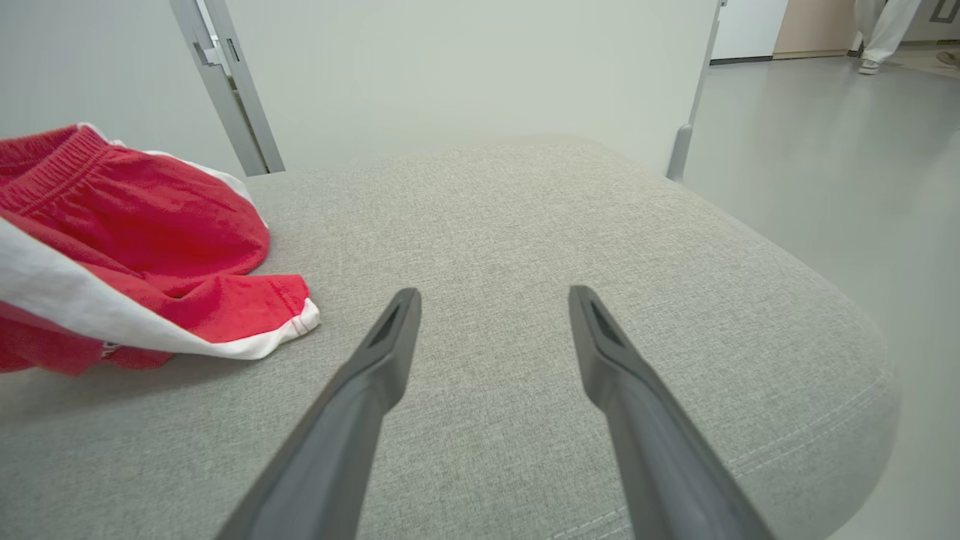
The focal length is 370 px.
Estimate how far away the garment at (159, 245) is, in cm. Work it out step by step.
True span ~ 13.8 cm
Endpoints: (159, 152), (159, 365)
Span in pixels = 365 - 152 = 213 px
Distance from the camera = focal length * true span / span in pixels = 370 * 13.8 / 213 = 24.0 cm
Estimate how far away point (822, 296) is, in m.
0.264
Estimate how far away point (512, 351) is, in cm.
22.3
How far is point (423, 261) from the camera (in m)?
0.285
